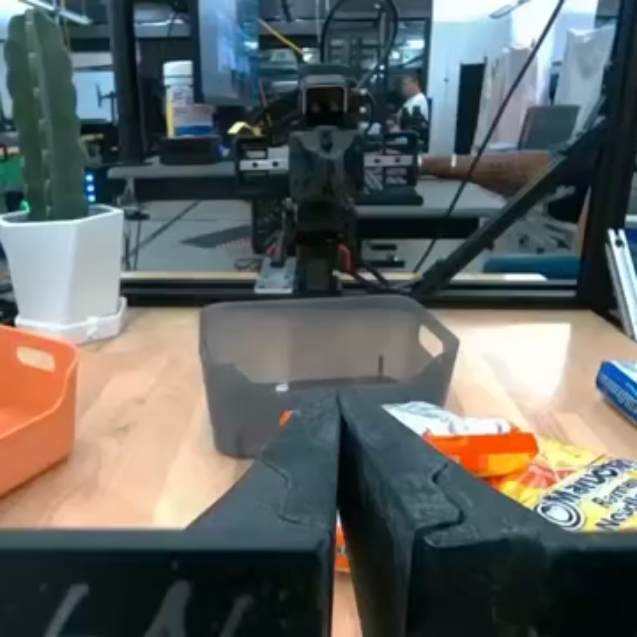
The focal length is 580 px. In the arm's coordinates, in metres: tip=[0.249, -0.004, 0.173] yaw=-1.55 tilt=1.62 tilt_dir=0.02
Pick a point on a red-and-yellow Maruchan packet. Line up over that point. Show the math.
Red-and-yellow Maruchan packet: pixel (595, 492)
Spot straight below the gripper: below the picture
Error right in the picture ≈ 0.137 m
Error up in the picture ≈ 0.139 m
Picture right, in the arm's axes = (cos(yaw), sin(yaw)) = (cos(-1.55), sin(-1.55)) = (0.021, -1.000)
Picture up, in the arm's axes = (-sin(yaw), cos(yaw)) = (1.000, 0.021)
Move = error right × picture right + error up × picture up = 0.137 × (0.021, -1.000) + 0.139 × (1.000, 0.021) = (0.142, -0.134) m
Goal = tip + move = (0.249, -0.004) + (0.142, -0.134) = (0.391, -0.138) m
Length of the move = √(0.142² + (-0.134)²) = 0.195 m
Already lined up (within 0.02 m)? 0.195 ≥ 0.02, so no
